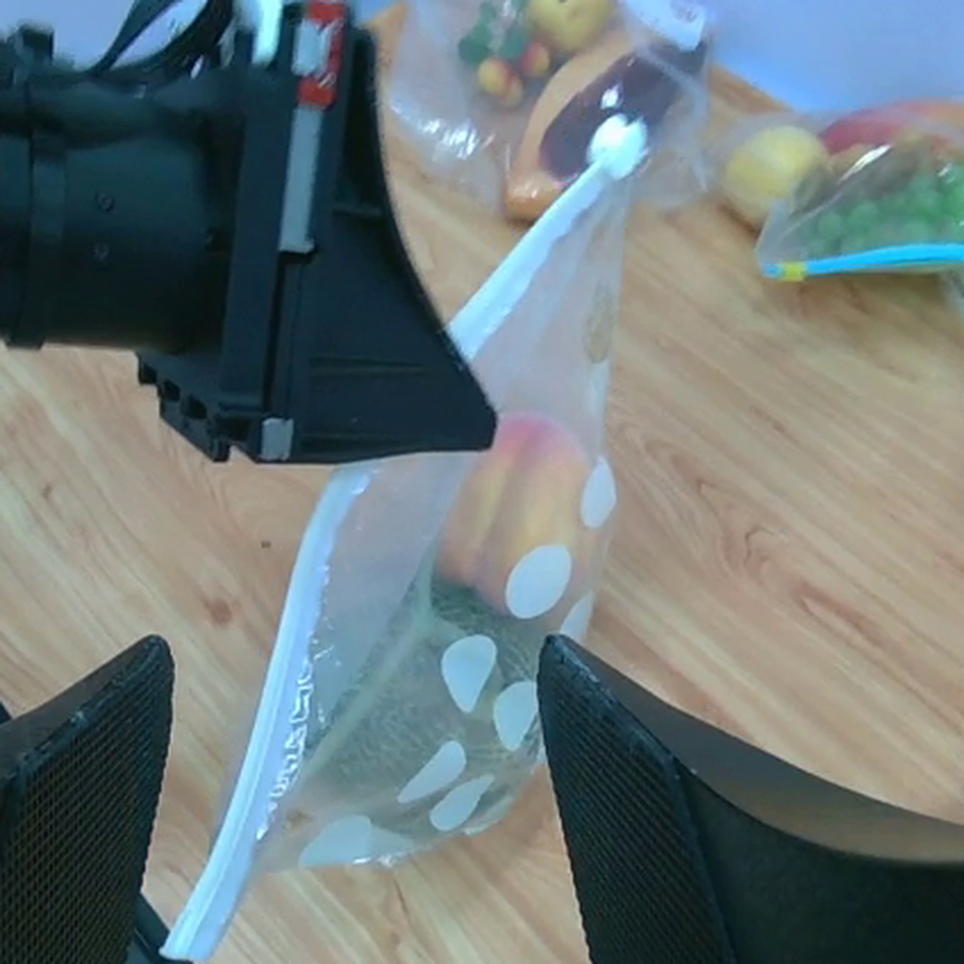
### Side offset from my fingertips to the bag seen at [444, 562] in inches? Answer in JSON. Count right as positive.
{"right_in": 1.1}

### Quick check: fingertips to the bag seen at [444, 562], along the approach axis, how far in inches? Answer in JSON.
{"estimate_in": 4.0}

